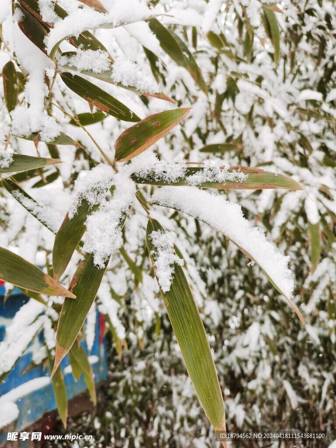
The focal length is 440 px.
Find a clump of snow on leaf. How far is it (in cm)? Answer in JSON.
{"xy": [230, 228], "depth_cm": 25.4}
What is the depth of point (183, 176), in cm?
27.1
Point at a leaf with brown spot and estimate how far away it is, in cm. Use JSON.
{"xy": [147, 132], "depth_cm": 27.2}
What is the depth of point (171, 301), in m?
0.257
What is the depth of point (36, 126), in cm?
29.3
